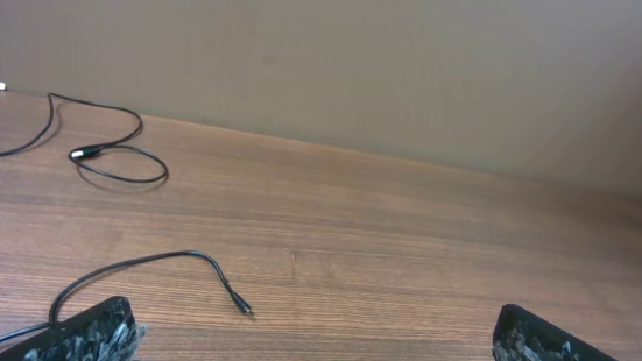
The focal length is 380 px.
Q: In terms of distance to the camera, which is greater: the spot at pixel (626, 52) or the spot at pixel (369, 256)?
A: spot at pixel (626, 52)
Q: Give me the depth of the spot at pixel (309, 54). Answer in inches. Digits only.
A: 22.5
Q: What's the depth of the spot at pixel (202, 92) in this frame, in inches? Digits only.
A: 22.9
Q: Which sits further from the lens, the spot at pixel (482, 77) or the spot at pixel (516, 296)?
A: spot at pixel (482, 77)
Q: Tell me the distance from the viewpoint to the spot at pixel (79, 310). Answer in inches. Digits only.
A: 10.7
